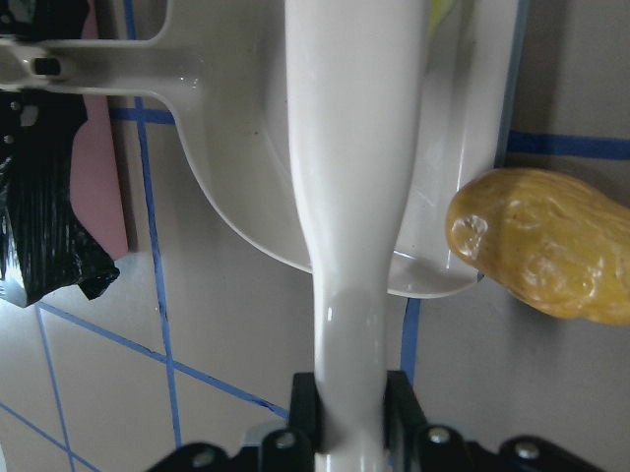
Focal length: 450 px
Camera-to-spot at (562, 179) range? (Unit: metres) -> ~0.201 meters
Camera-to-spot at (98, 144) range? (Unit: metres) -> ~0.359 meters
Tell me how much more distant the spot at (498, 326) is than the spot at (482, 23). (Unit: metres) -> ~0.042 meters
So how far away from us is the spot at (243, 160) in this picture? (Unit: metres) -> ~0.290 meters
